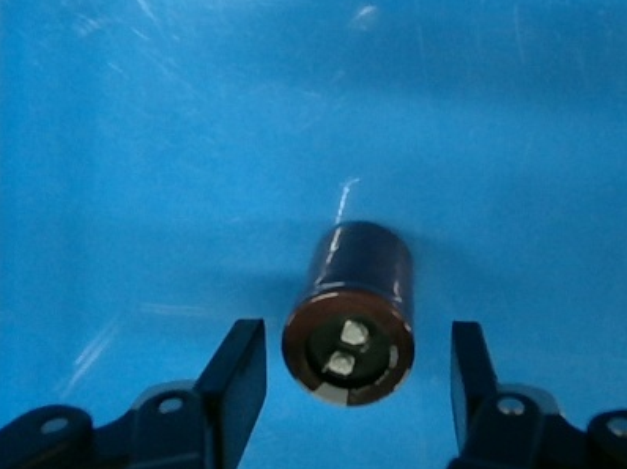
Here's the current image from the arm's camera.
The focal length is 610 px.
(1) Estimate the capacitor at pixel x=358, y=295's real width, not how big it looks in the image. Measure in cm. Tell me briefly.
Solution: Measured across, the capacitor at pixel x=358, y=295 comes to 2.9 cm.
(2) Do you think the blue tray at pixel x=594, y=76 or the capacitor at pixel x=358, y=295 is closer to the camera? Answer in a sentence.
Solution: In this photo, of the blue tray at pixel x=594, y=76 and the capacitor at pixel x=358, y=295, the one closer to the camera is the capacitor.
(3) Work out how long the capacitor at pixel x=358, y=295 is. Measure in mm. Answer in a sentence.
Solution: Tip to tip, the capacitor at pixel x=358, y=295 measures about 48 mm.
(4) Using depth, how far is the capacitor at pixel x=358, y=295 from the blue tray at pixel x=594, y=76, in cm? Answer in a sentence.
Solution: As the crow flies, the capacitor at pixel x=358, y=295 to the blue tray at pixel x=594, y=76 is 8.4 cm.
